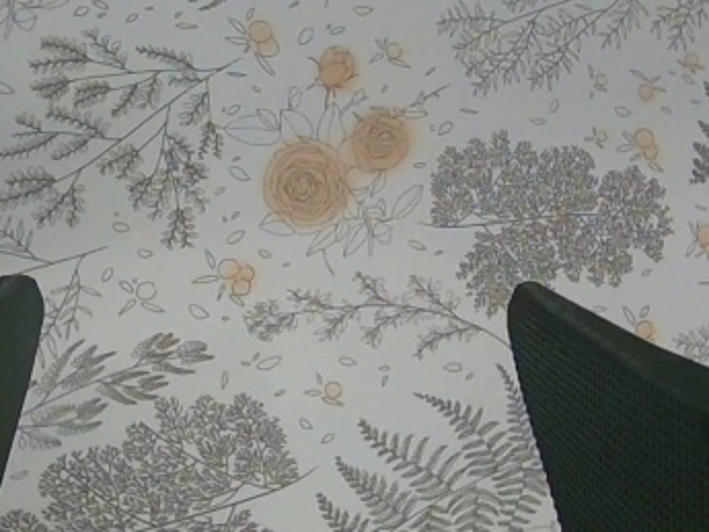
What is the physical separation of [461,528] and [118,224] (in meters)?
0.209

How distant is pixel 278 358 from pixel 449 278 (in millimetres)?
89

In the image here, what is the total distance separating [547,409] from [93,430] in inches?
9.79

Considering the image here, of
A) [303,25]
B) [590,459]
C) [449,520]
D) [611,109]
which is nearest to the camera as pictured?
[590,459]

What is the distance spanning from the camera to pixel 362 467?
0.372 m

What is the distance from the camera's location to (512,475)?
0.396 m

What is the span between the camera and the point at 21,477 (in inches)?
12.80

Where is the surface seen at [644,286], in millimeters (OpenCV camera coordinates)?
(143, 10, 418)

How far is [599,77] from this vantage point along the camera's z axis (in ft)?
1.343

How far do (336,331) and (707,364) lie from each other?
0.199 metres

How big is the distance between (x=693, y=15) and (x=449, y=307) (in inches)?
8.06

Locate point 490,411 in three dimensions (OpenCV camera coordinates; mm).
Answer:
(63, 68, 392)

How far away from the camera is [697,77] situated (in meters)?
0.428

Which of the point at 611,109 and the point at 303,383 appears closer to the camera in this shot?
the point at 303,383

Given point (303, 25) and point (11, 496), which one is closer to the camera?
point (11, 496)

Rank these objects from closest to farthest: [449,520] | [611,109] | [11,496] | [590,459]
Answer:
1. [590,459]
2. [11,496]
3. [449,520]
4. [611,109]

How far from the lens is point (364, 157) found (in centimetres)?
37.1

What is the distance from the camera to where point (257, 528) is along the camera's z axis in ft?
1.171

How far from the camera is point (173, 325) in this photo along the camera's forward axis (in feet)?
1.129

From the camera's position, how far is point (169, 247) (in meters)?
0.343

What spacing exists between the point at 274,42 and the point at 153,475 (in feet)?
0.645

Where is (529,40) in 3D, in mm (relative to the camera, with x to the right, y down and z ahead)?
(85, -111, 397)

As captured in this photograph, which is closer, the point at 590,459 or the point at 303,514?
the point at 590,459
